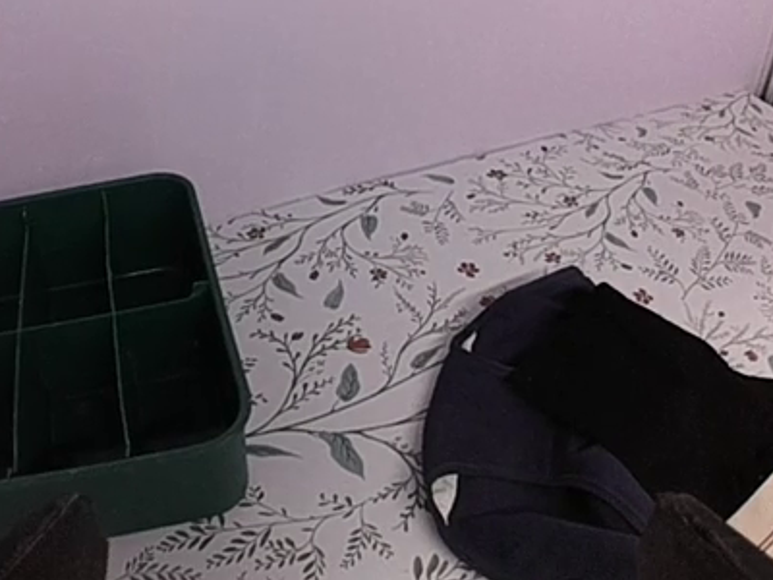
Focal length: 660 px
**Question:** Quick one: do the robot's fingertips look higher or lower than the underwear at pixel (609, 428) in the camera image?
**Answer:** lower

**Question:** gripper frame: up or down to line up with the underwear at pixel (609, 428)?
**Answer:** down

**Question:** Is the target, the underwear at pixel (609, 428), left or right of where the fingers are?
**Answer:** right

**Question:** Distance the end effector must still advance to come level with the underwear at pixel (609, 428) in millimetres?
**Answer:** 202 millimetres

